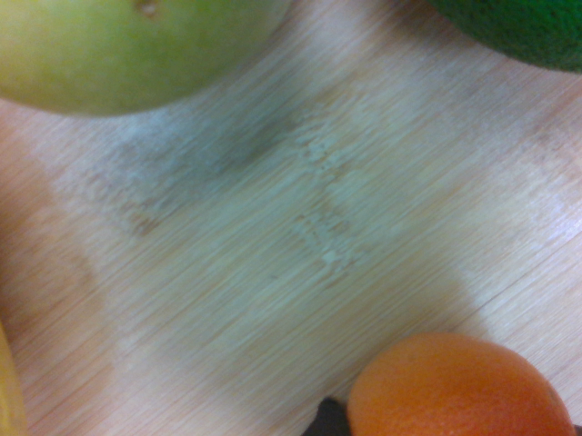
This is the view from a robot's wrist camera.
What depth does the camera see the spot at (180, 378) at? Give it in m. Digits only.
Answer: 0.150
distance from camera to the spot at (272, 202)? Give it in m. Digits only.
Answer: 0.146
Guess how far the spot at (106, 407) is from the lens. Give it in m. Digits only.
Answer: 0.149
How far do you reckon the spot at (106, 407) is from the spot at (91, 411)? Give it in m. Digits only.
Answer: 0.004
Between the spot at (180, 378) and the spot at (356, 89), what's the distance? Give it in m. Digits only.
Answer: 0.091
